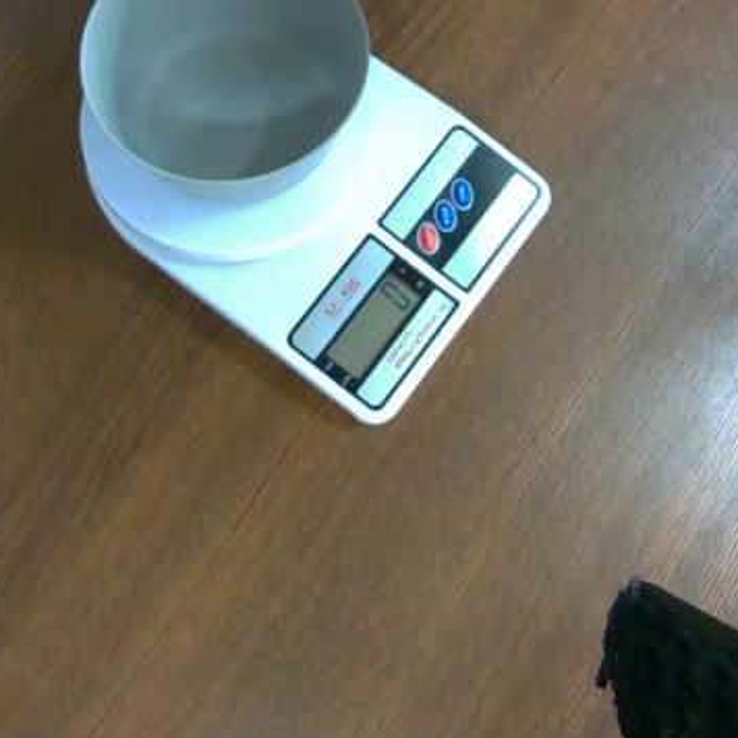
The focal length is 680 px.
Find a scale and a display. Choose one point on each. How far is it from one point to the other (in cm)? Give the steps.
Scale: at (347, 268), depth ≈ 32.4 cm
Display: at (378, 320), depth ≈ 32.2 cm
Offset in the image plane ≈ 2.9 cm
Depth offset = 32.4 - 32.2 = 0.2 cm
Total distance = √(offset in the image plane² + depth offset²) = √(2.9² + 0.2²) = 2.9 cm
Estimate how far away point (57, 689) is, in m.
0.310
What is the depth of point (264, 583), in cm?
31.7
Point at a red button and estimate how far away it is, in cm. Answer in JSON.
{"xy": [430, 237], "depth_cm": 32.9}
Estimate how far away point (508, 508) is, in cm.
32.1
